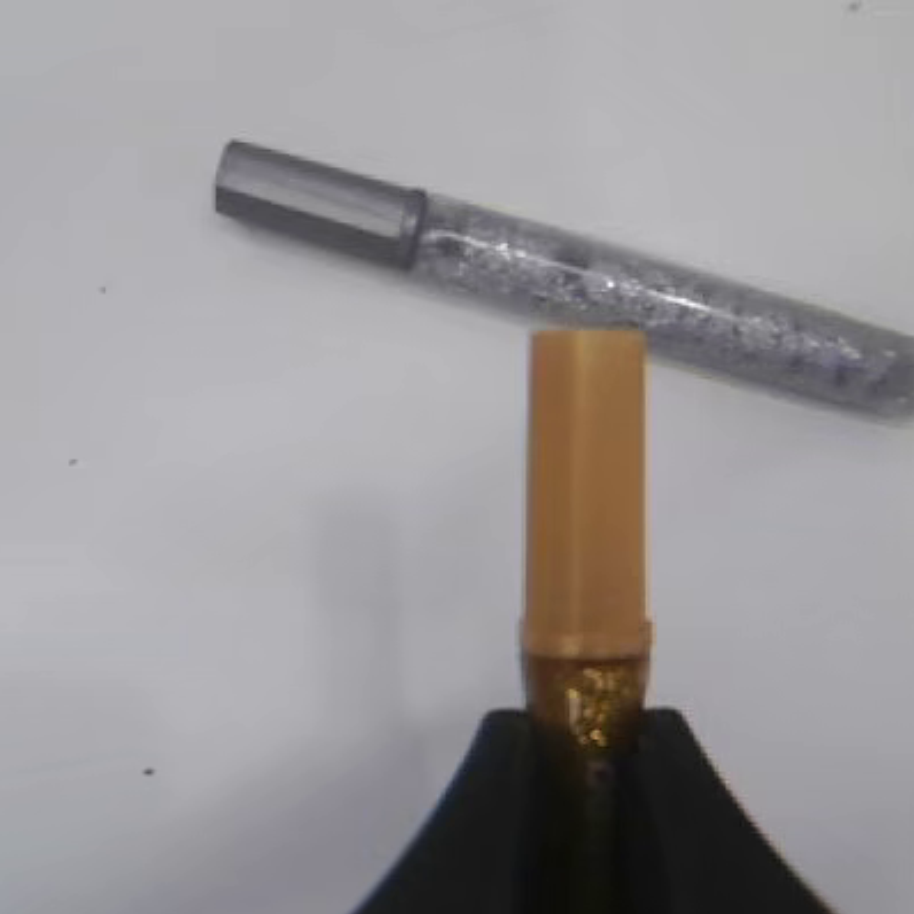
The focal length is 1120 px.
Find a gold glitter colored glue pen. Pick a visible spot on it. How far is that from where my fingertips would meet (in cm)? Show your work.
Where the fingertips would meet: at (577, 743), depth ≈ 12.1 cm
Gold glitter colored glue pen: at (586, 625), depth ≈ 10.4 cm
Ahead = object depth − fingertip depth = 10.4 − 12.1 = -1.7 cm
Right of the fingertips ≈ 0.1 cm
Down from the fingertips ≈ -1.4 cm
Straight-line distance = √(ahead² + right² + down²) = √((-1.7)² + 0.1² + (-1.4)²) = 2.2 cm
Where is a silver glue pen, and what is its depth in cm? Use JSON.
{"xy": [713, 322], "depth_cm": 19.7}
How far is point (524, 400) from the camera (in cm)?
20.2
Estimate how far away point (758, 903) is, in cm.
8.1
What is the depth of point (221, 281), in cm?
19.2
